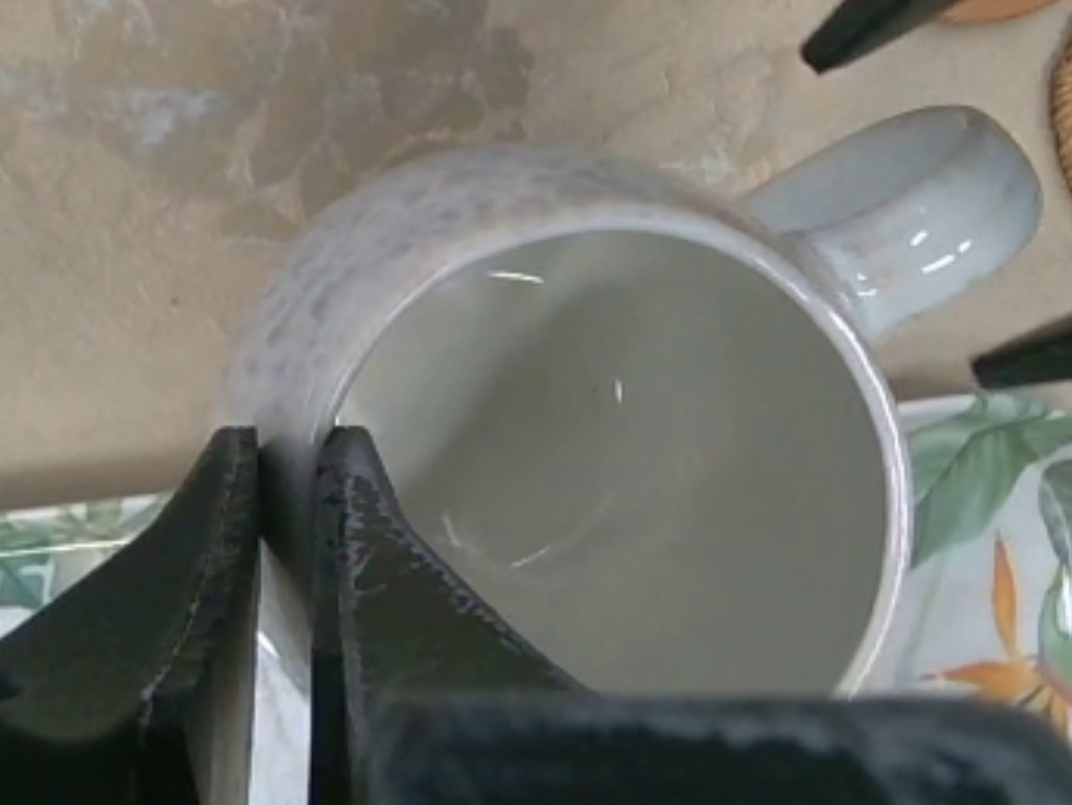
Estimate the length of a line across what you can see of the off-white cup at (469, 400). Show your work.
Physical span: about 8.7 cm
Edges: (225, 400), (893, 400)
Apparent span = 893 - 225 = 668 px
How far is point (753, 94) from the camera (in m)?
0.30
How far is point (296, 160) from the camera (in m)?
0.29
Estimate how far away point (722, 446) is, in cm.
18.4
